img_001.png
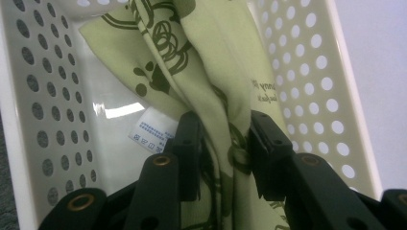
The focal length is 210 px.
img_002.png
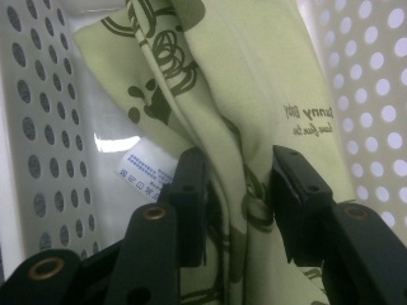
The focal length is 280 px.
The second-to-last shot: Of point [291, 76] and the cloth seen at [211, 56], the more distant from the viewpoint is point [291, 76].
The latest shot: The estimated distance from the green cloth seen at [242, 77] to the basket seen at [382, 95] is 9.8 centimeters.
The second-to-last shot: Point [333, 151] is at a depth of 13.1 centimeters.
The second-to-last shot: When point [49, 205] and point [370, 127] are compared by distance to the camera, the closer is point [49, 205].
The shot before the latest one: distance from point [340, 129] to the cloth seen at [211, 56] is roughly 9.7 centimeters
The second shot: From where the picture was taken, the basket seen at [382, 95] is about 13.8 centimeters away.
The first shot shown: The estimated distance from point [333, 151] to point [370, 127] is 11.8 centimeters.
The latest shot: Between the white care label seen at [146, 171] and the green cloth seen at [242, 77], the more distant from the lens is the white care label.
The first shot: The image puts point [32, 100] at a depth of 9.9 centimeters.
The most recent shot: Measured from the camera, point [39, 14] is 12.5 centimeters away.
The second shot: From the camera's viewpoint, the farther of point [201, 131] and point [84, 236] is point [84, 236].
